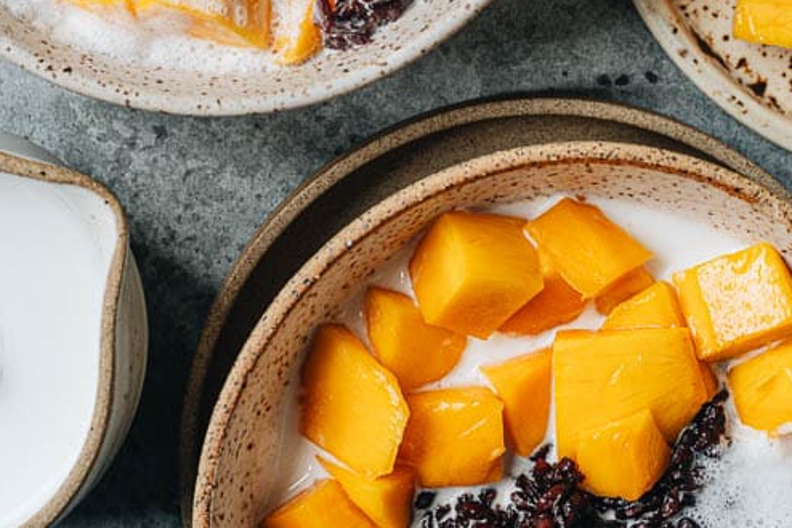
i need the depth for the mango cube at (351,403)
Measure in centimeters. Roughly 50.9 centimeters from the viewpoint.
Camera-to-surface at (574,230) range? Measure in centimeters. 51.0 centimeters from the camera.
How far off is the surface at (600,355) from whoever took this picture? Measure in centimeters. Its depth is about 50.4 centimeters.
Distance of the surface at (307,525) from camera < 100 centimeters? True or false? True.
